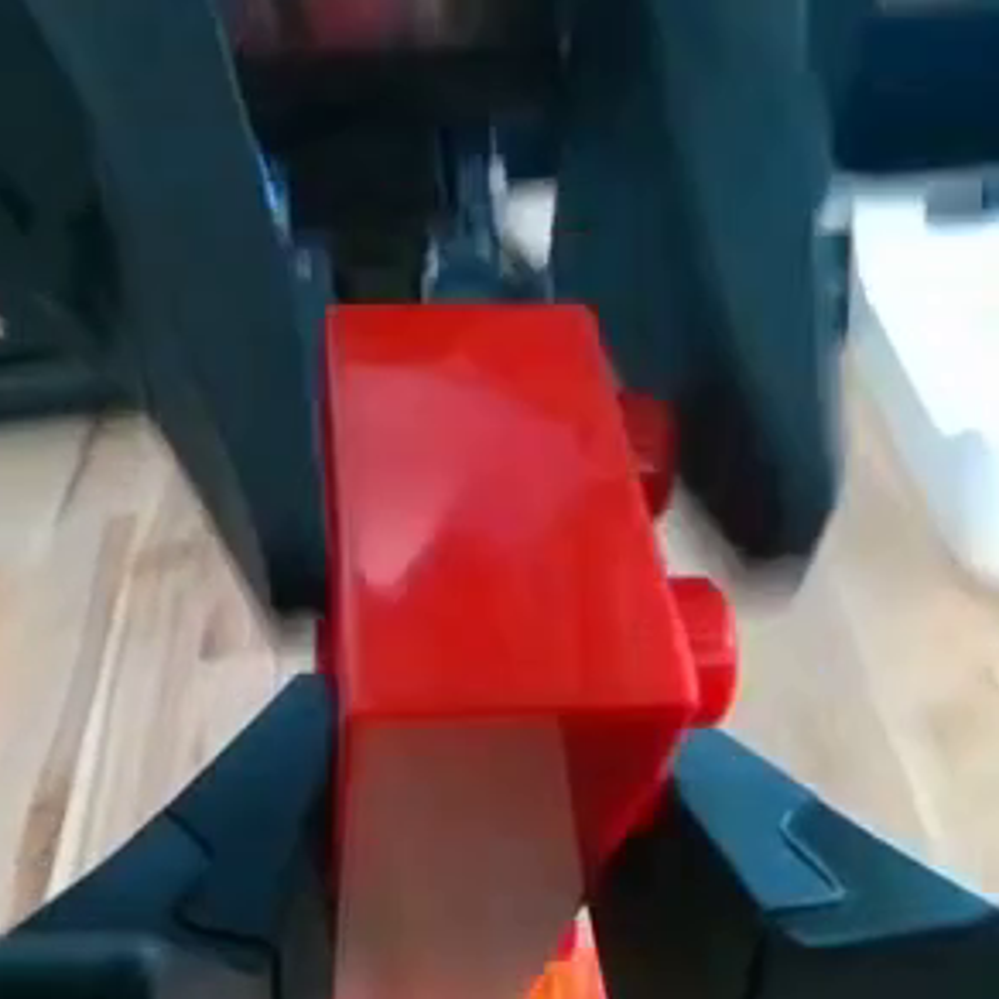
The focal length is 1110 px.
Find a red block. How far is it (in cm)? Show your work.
Pixel: (511, 655)
Opposite edges: (333, 664), (689, 654)
Apparent size = √((689 - 333)² + (664 - 654)²) = 356 px
Real size ≈ 2.3 cm
Distance from the camera = focal length × real size / apparent size = 1110 × 2.3 / 356 = 7.2 cm
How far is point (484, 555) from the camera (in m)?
0.077
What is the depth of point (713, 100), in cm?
8.8
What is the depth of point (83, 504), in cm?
56.7
